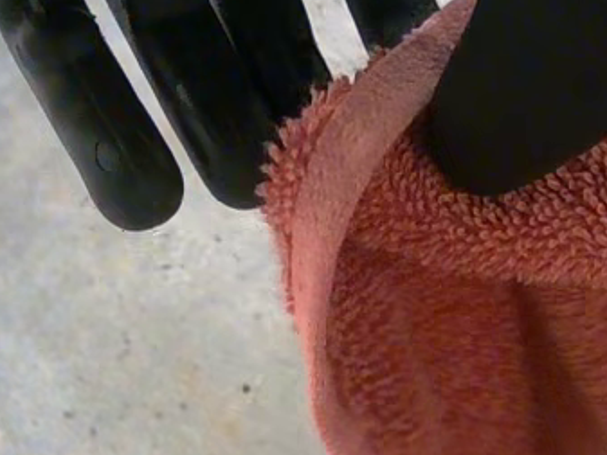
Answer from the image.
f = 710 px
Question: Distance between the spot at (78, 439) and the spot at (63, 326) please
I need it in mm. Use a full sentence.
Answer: distance from the spot at (78, 439) to the spot at (63, 326) is roughly 123 mm

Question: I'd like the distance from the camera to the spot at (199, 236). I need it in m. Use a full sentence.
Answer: Measured from the camera, the spot at (199, 236) is 0.723 m away.

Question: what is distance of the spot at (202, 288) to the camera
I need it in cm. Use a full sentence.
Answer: Seen from the camera, the spot at (202, 288) lies at a depth of 69.2 cm.

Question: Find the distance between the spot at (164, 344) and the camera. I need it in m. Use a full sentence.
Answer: From the lens, the spot at (164, 344) is about 0.681 m away.

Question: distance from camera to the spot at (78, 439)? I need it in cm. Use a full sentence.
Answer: The distance between the lens and the spot at (78, 439) is 66.8 cm.

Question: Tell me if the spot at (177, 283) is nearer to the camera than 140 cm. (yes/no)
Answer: Yes.

